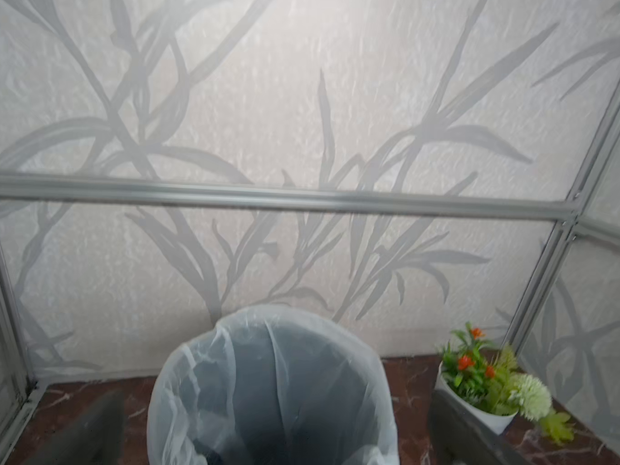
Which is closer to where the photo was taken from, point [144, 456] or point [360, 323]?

Pretty sure it's point [144, 456].

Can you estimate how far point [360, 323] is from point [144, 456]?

Best guess: 51.4 cm.

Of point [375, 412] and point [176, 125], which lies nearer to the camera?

Point [375, 412], by the look of it.

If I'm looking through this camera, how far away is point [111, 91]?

It's roughly 45.0 cm from the lens.

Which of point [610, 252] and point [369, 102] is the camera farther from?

Point [610, 252], I'd say.

